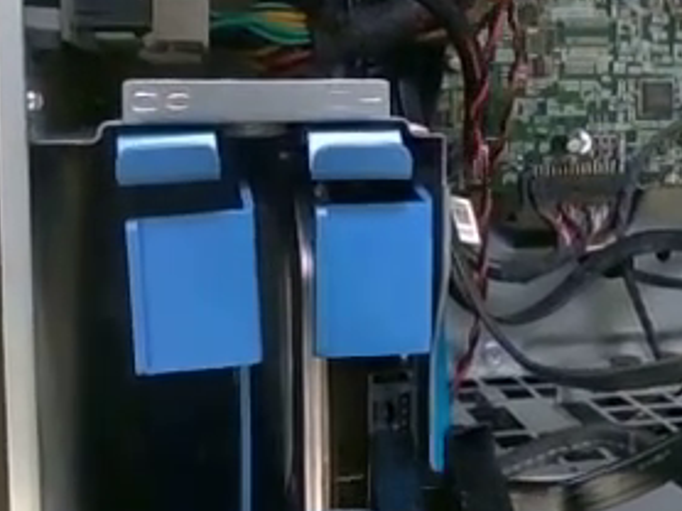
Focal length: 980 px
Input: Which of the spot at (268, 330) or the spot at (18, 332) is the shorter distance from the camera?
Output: the spot at (18, 332)
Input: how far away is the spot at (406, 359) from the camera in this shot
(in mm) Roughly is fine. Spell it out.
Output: one hundred seventy-four millimetres
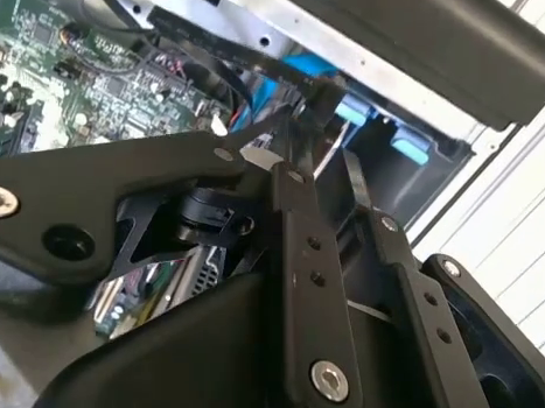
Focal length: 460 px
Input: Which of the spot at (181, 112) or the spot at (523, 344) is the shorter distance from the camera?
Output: the spot at (523, 344)
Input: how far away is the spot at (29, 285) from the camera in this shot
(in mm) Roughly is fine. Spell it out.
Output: sixty-seven millimetres
